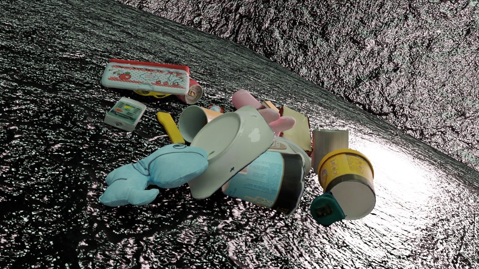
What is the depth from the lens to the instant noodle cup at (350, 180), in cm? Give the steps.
Edge pixels: (346, 148), (346, 219)
Physical size across the line of sight ≈ 14.7 cm
Apparent size = 219 − 148 = 71 px
Focal length ≈ 340 px
Depth = focal length × physical size ÷ apparent size = 340 × 14.7 ÷ 71 = 70.4 cm
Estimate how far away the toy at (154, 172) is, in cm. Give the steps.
Edge pixels: (99, 201), (206, 152)
Physical size across the line of sight ≈ 16.5 cm
Apparent size = √((206 − 99)² + (201 − 152)²) = 118 px
Depth = focal length × physical size ÷ apparent size = 340 × 16.5 ÷ 118 = 47.5 cm
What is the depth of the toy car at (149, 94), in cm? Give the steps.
Edge pixels: (133, 90), (168, 96)
Physical size across the line of sight ≈ 8.9 cm
Apparent size = √((168 − 133)² + (96 − 90)²) = 36 px
Depth = focal length × physical size ÷ apparent size = 340 × 8.9 ÷ 36 = 84.1 cm
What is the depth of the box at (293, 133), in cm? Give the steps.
Edge pixels: (281, 106), (310, 155)
Physical size across the line of sight ≈ 14.4 cm
Apparent size = √((310 − 281)² + (155 − 106)²) = 57 px
Depth = focal length × physical size ÷ apparent size = 340 × 14.4 ÷ 57 = 85.9 cm
